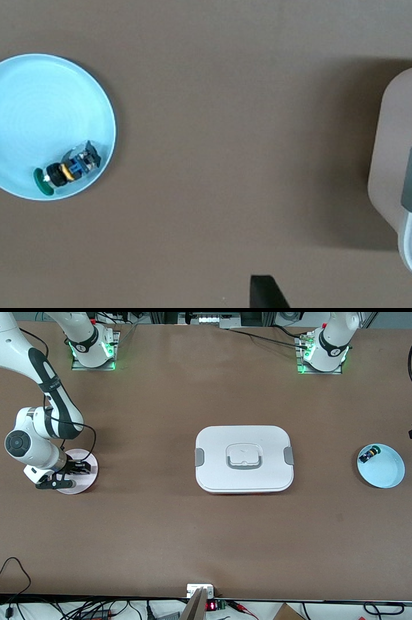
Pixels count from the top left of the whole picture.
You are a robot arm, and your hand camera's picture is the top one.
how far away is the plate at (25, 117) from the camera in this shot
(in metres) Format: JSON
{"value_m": 0.536}
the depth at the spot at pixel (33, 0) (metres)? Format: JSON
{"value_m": 0.494}
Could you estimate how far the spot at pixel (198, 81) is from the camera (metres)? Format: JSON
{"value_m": 0.548}
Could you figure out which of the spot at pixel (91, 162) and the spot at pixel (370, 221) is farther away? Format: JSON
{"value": "spot at pixel (370, 221)"}
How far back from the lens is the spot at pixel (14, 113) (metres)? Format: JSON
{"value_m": 0.532}
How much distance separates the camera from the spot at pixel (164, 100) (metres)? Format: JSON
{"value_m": 0.550}
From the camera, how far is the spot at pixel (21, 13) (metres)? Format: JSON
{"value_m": 0.497}
